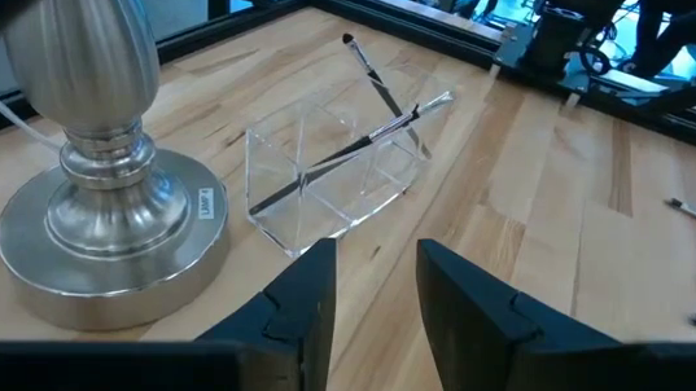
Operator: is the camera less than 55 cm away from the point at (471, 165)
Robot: Yes
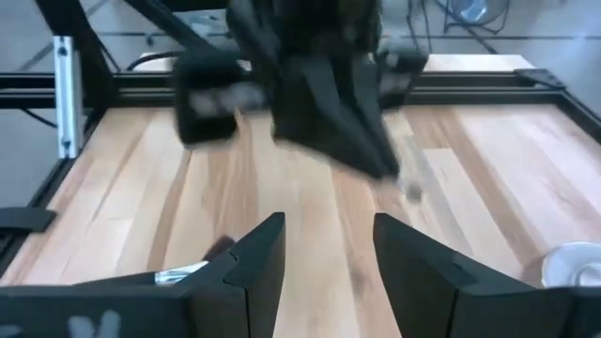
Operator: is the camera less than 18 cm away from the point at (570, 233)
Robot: No
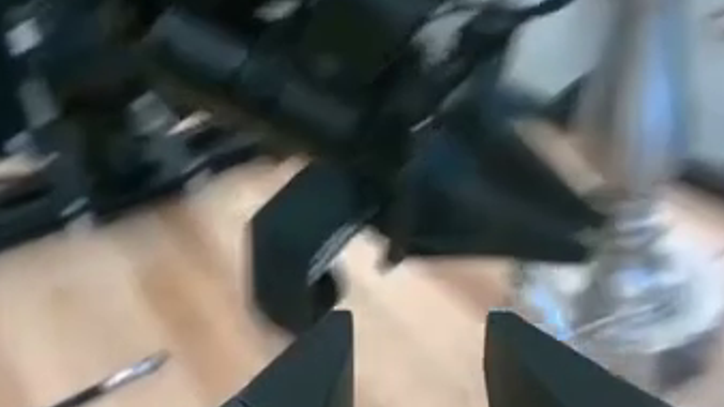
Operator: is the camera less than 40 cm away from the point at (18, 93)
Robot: No
